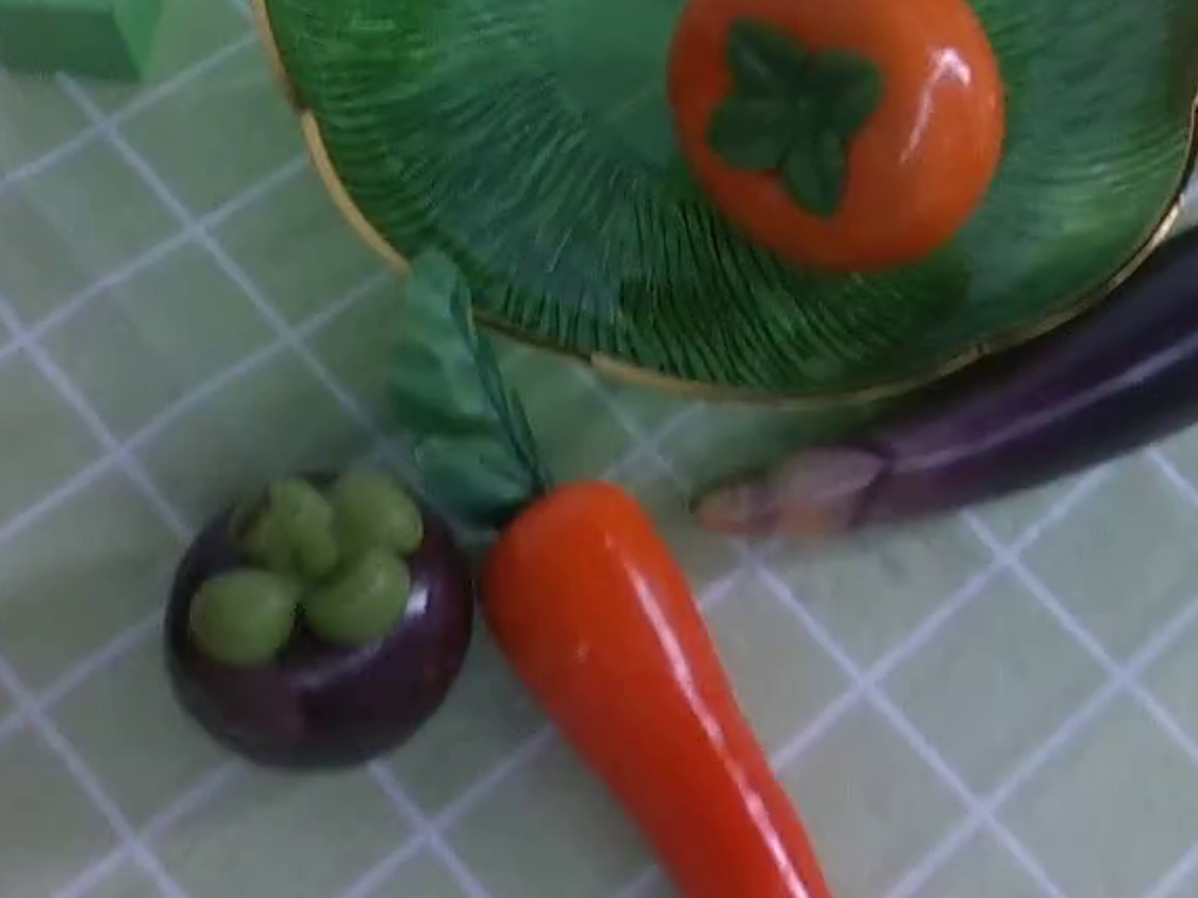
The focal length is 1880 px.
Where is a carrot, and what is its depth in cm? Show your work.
Pixel: (585, 594)
Opposite edges: (505, 656), (673, 559)
Size in the image = sqrt((673 - 505)^2 + (656 - 559)^2) = 194 px
True size: about 4.0 cm
Distance from the camera = focal length * true size / size in the image = 1880 * 4.0 / 194 = 38.8 cm
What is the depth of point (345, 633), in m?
0.367
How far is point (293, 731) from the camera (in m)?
0.370
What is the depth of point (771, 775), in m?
0.387
